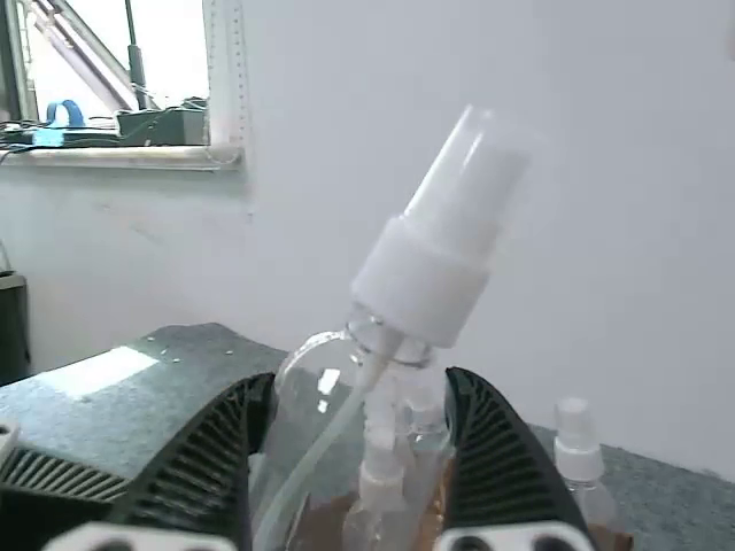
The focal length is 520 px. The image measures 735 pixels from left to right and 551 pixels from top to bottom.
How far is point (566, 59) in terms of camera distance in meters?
0.51

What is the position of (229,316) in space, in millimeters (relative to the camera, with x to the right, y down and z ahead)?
(-260, 69, 900)

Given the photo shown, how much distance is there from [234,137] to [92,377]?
0.41 m

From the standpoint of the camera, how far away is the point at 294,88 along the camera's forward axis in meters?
0.72

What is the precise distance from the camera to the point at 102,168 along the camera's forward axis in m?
1.03

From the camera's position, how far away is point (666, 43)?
464mm

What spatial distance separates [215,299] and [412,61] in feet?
1.75

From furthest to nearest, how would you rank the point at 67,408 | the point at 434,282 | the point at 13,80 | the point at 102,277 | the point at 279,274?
the point at 13,80
the point at 102,277
the point at 279,274
the point at 67,408
the point at 434,282

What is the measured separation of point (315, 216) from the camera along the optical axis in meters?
0.74

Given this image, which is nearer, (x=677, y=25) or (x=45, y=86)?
(x=677, y=25)

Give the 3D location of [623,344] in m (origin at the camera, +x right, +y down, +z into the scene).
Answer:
(0.245, 0.069, 0.522)

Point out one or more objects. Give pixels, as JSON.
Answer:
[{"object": "clear bottle", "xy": [323, 392]}]

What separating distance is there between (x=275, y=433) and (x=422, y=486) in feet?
0.12

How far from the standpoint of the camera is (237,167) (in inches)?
32.22

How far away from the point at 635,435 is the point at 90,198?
3.506ft

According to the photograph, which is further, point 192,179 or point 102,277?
point 102,277

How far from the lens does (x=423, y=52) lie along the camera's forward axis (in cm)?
60.2

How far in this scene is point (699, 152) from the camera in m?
0.46
